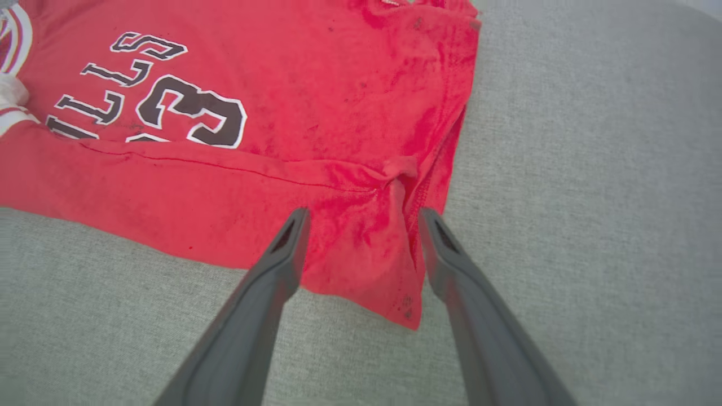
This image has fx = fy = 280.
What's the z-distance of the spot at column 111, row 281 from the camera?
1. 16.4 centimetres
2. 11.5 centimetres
1. 16.4 centimetres
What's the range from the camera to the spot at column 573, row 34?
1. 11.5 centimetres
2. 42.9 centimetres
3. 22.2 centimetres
3. 22.2 centimetres
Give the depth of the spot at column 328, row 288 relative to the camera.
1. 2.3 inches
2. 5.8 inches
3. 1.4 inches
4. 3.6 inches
2. 5.8 inches
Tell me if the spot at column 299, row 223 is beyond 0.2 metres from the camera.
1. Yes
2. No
2. No
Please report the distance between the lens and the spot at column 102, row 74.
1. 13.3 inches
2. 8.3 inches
2. 8.3 inches
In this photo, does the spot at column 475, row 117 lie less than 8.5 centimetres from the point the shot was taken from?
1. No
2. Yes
1. No
